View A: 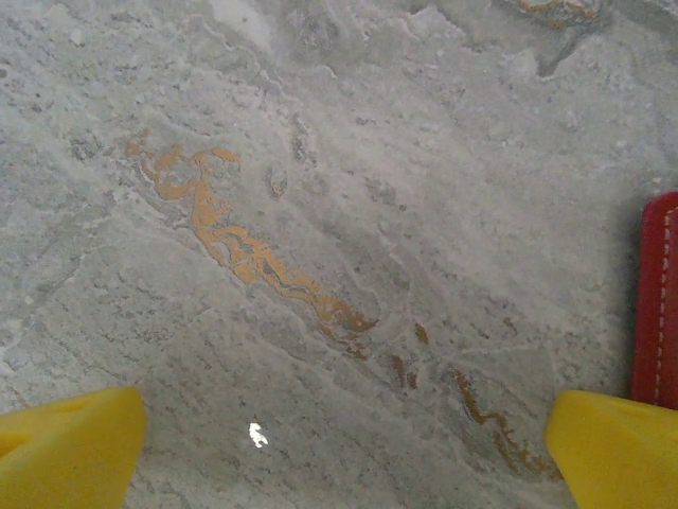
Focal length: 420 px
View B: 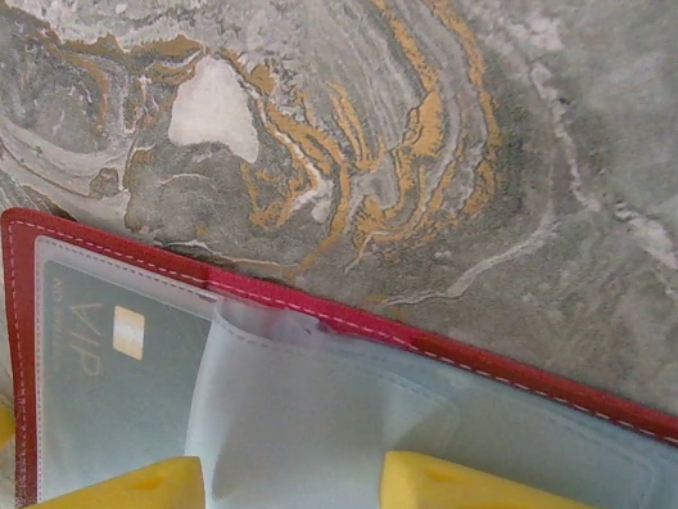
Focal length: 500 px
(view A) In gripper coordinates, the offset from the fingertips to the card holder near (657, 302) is 6.5 cm to the right, 2.5 cm up and 0.6 cm forward.
